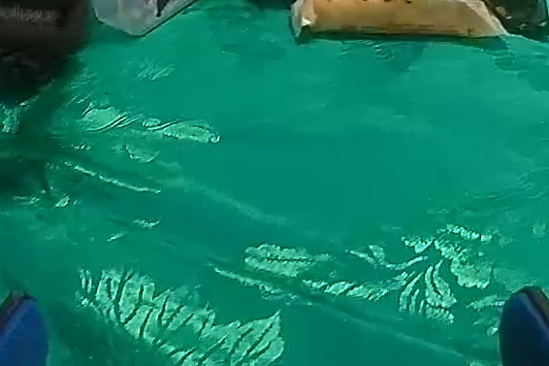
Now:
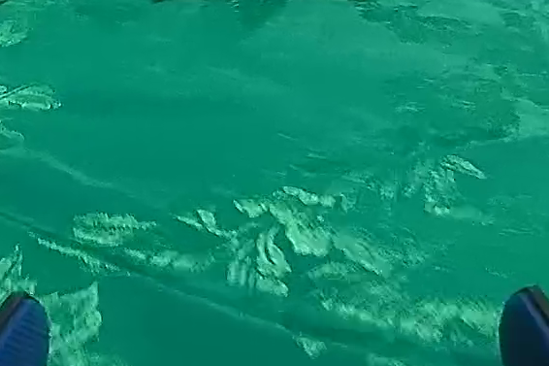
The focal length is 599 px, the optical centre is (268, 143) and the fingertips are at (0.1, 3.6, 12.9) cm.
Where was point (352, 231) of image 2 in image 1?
[509, 266]
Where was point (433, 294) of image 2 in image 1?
out of view
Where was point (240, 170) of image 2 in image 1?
[405, 208]
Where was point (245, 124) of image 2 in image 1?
[404, 165]
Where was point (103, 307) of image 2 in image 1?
[286, 334]
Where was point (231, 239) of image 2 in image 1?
[401, 272]
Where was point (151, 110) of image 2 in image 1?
[311, 148]
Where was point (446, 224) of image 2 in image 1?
out of view
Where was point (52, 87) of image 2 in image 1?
[209, 122]
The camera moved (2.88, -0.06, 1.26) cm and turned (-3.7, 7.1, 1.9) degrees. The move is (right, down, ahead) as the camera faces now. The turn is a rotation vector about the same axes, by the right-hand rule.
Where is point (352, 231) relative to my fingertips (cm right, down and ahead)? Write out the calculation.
Same point in image 1: (509, 266)
Lens distortion: too large to triangulate
Estimated depth ~ 16.2 cm
Right of the camera = (x - centre x) * depth / focal length = (352 - 268) * 16.2 / 599 = 2.3 cm
Down from the camera = (y - centre y) * depth / focal length = (231 - 143) * 16.2 / 599 = 2.4 cm
From the fingertips = (right, down, depth) - fingertips = (2.3, 2.4, 16.2) - (0.1, 3.6, 12.9) = (2.2, -1.2, 3.3) cm
Between the fingers? no
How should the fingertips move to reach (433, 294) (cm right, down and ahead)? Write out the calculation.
Same point in image 1: out of view, so can't triangulate
Estimated depth ~ 14.5 cm
Right of the camera ~ 4.2 cm
Down from the camera ~ 3.8 cm
From the fingertips = (right, down, depth) - fingertips = (4.2, 3.8, 14.5) - (0.1, 3.6, 12.9) = (4.1, 0.2, 1.6) cm
Between the fingers? maybe
